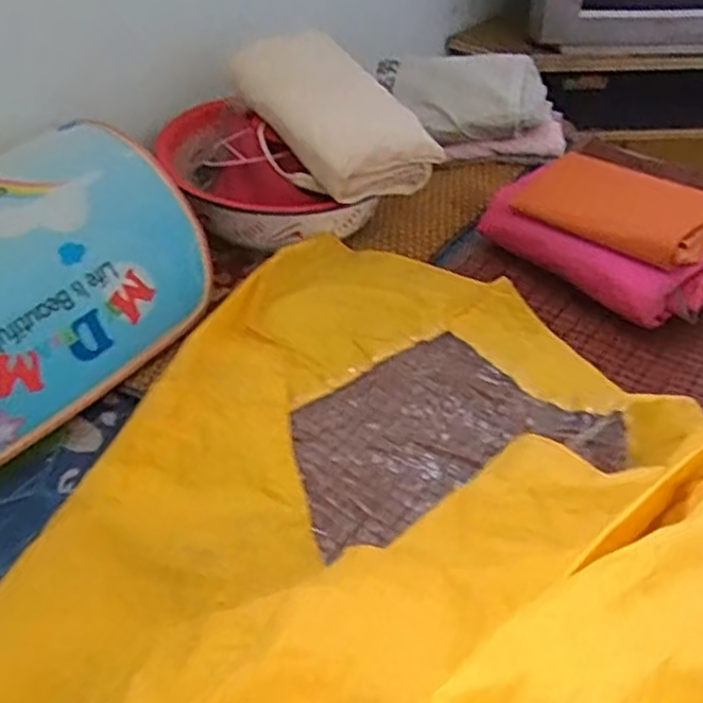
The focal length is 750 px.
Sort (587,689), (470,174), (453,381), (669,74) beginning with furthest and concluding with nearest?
1. (669,74)
2. (470,174)
3. (453,381)
4. (587,689)

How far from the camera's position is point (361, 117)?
3.400 feet

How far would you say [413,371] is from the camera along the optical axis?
967mm

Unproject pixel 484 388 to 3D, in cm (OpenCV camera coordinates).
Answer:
(16.6, 4.6, 92.8)

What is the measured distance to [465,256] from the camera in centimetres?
117.6

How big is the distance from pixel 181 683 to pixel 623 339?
71.6cm

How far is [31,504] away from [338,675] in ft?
1.500

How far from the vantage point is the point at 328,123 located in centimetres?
102.5

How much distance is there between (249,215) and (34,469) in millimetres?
444

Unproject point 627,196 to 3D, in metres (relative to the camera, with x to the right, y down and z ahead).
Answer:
(0.398, -0.223, 1.078)

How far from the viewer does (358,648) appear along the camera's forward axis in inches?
21.55

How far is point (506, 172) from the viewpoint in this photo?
1349 millimetres

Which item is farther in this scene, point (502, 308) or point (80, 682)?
point (502, 308)

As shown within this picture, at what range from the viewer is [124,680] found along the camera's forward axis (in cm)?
58.4

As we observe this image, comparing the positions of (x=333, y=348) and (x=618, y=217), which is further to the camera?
(x=618, y=217)

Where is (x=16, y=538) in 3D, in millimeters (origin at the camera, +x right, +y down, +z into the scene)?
(-356, 199, 793)

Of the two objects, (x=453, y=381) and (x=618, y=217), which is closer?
(x=453, y=381)

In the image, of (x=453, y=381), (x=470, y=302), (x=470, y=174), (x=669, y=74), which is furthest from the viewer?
(x=669, y=74)

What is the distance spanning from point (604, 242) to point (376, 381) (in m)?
0.367

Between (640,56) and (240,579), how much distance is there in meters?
1.627

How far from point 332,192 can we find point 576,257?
348mm

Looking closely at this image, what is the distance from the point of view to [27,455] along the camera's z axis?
0.878 m

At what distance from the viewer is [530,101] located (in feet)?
4.329
